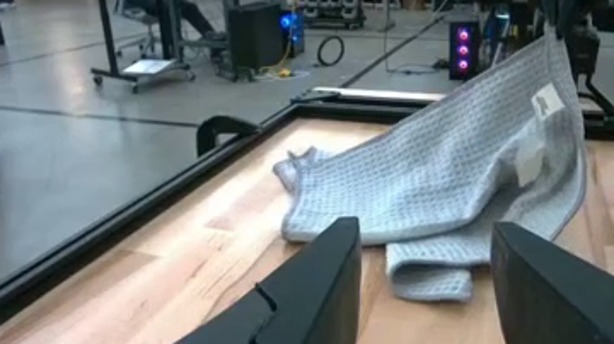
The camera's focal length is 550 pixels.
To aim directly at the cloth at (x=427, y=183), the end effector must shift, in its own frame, down.
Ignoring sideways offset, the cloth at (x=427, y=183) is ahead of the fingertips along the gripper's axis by 13.5 inches.
